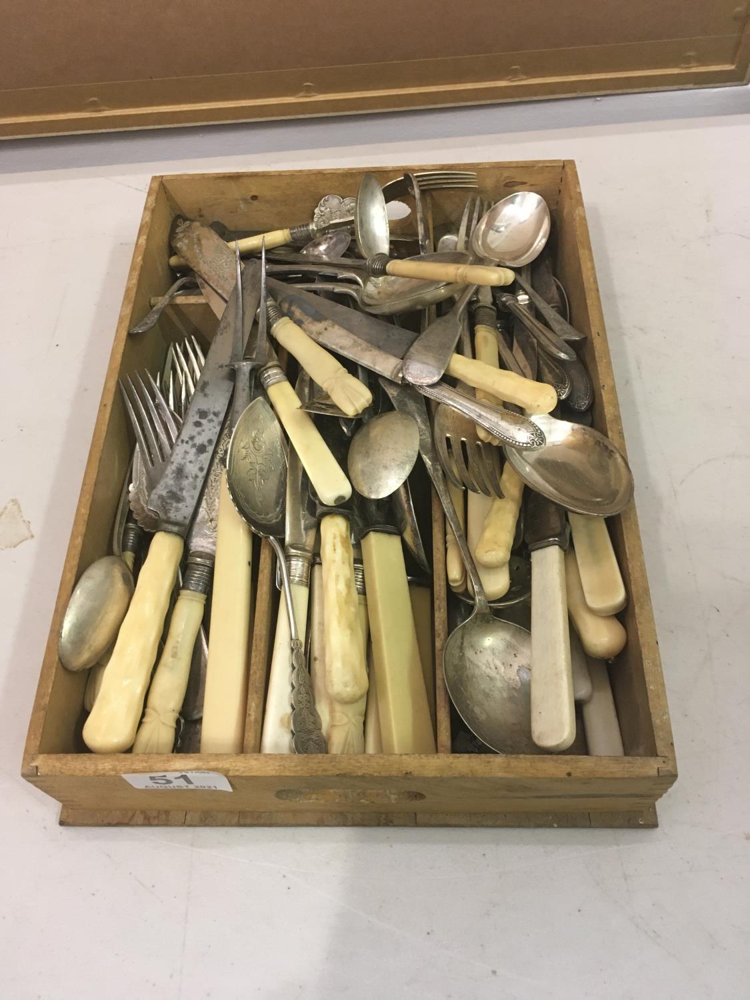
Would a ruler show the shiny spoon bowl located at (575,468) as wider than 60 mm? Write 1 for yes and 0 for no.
0
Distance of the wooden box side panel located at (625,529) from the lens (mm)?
It's about 581 mm away.
